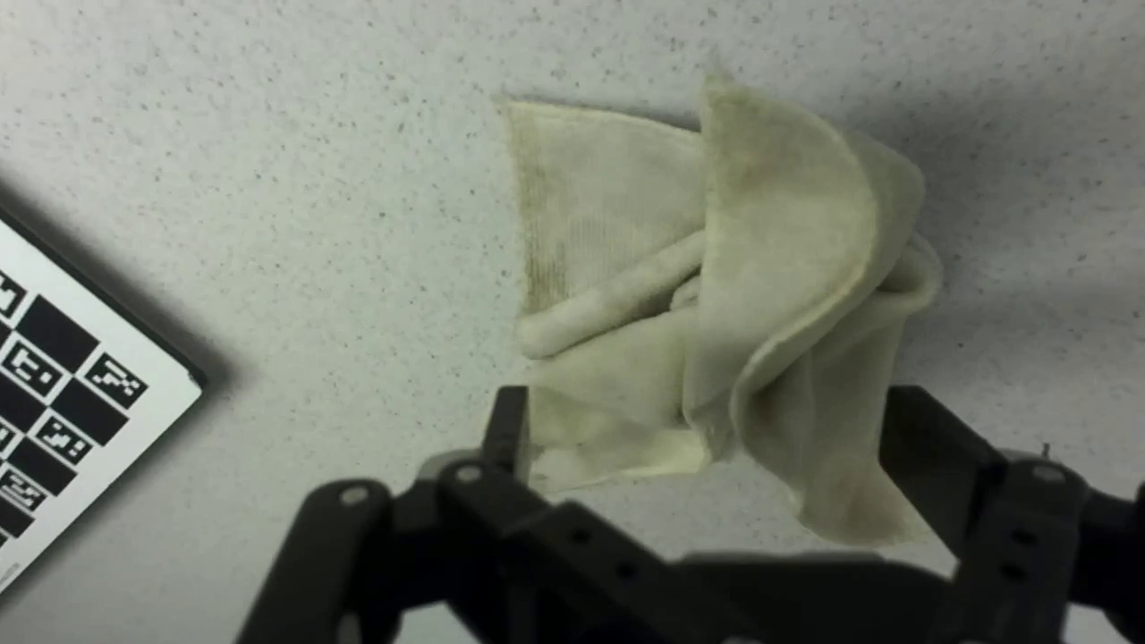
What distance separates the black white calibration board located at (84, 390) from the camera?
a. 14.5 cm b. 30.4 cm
b

